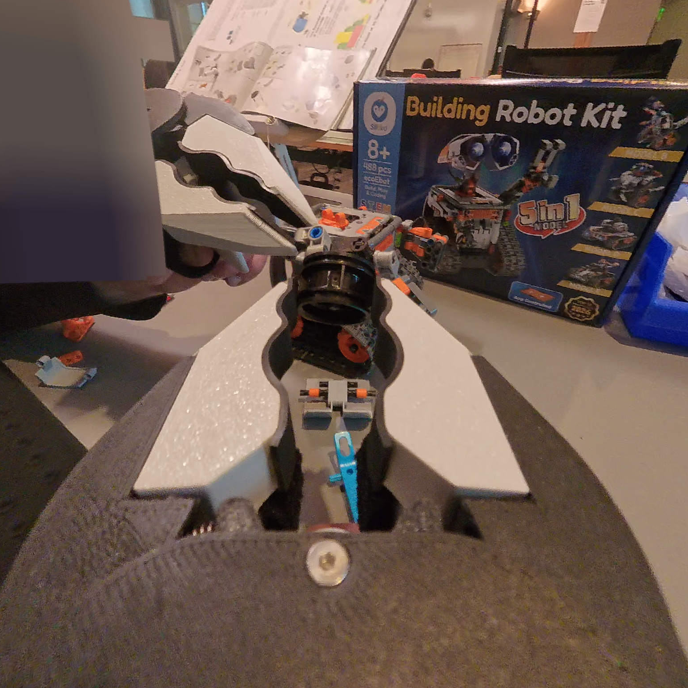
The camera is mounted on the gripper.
Query: I'd like the distance from the camera to the spot at pixel (660, 73).
A. 260 inches
B. 136 inches
C. 37 inches
D. 71 inches
Result: C.
Query: Estimate depth: the spot at pixel (129, 356).
A. 8 inches
B. 14 inches
Result: B.
Query: What's the depth of the spot at pixel (263, 164) in this frame?
A. 6 inches
B. 12 inches
Result: A.
Query: What's the distance from my viewpoint to the spot at pixel (340, 456)?
A. 10 inches
B. 18 inches
Result: A.
Query: Compute the depth of the spot at pixel (504, 397) in camera coordinates.
A. 1 inch
B. 2 inches
C. 3 inches
Result: C.
Query: The spot at pixel (247, 208) — depth?
A. 3 inches
B. 6 inches
C. 1 inch
Result: B.
Query: Find the distance between the spot at pixel (323, 36) and the camera.
A. 19 inches
B. 29 inches
Result: A.
